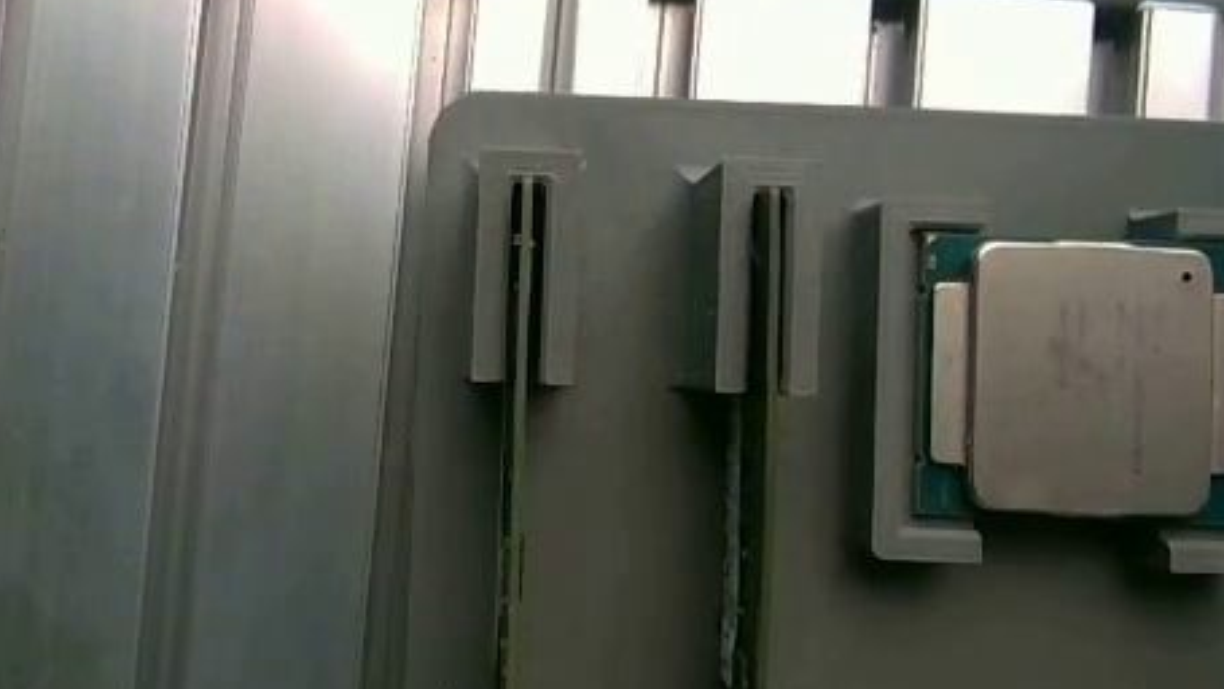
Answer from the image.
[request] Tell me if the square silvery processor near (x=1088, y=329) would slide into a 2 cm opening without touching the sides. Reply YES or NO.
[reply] NO.
